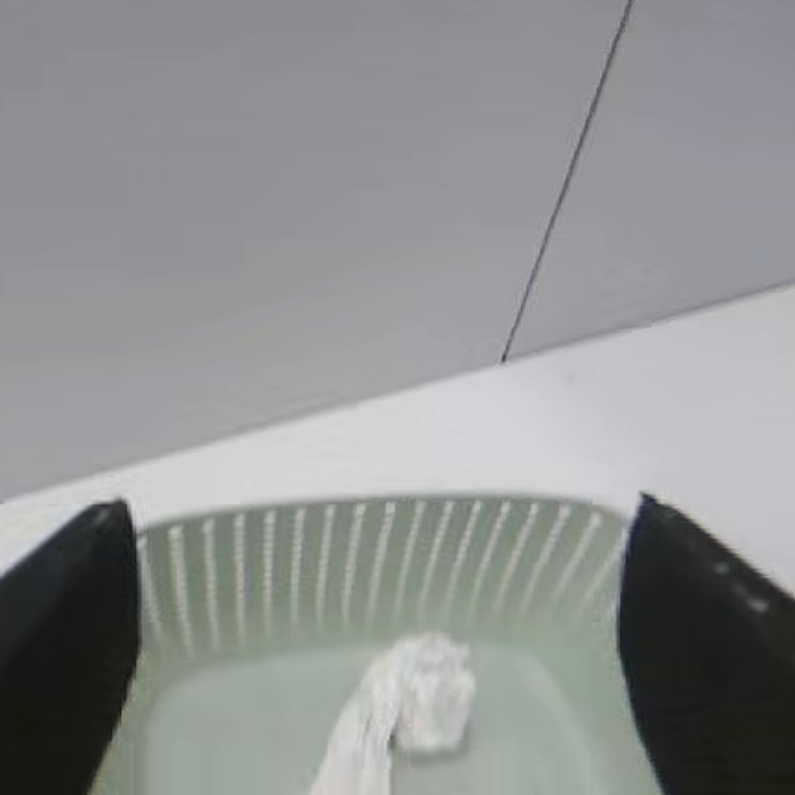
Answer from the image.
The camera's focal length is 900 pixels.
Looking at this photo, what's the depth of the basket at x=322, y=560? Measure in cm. That's 38.0 cm.
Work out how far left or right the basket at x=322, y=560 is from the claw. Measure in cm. My estimate is 1.8 cm to the left.
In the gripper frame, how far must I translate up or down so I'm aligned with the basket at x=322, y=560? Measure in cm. Go 15.5 cm down.
